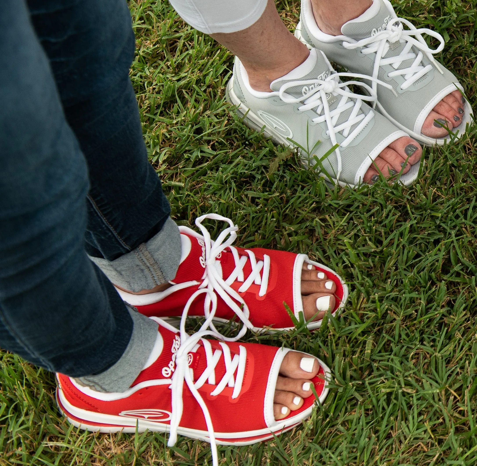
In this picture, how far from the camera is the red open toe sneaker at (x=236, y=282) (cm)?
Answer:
approx. 69 cm
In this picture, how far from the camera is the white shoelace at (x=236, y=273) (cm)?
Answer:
approx. 69 cm
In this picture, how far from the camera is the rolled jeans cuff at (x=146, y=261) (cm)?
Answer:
approx. 60 cm
